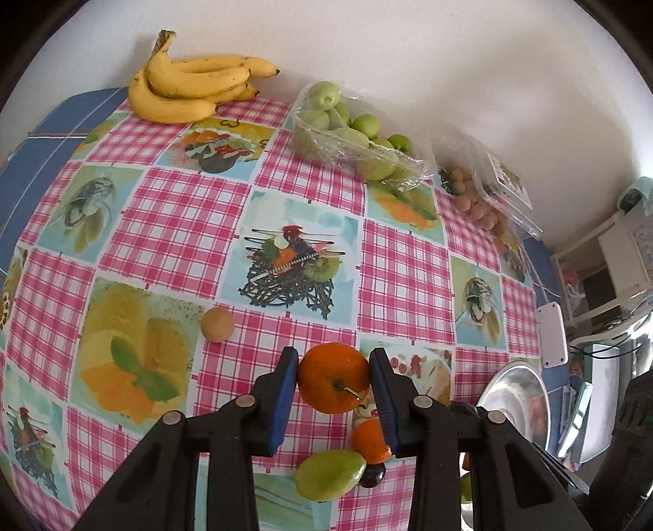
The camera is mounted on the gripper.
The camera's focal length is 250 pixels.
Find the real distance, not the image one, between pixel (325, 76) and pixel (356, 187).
20.1 cm

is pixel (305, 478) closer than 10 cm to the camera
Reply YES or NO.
NO

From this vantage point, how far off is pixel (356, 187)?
28.5 cm

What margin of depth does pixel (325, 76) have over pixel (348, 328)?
6.0 cm

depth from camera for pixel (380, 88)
28.9 cm

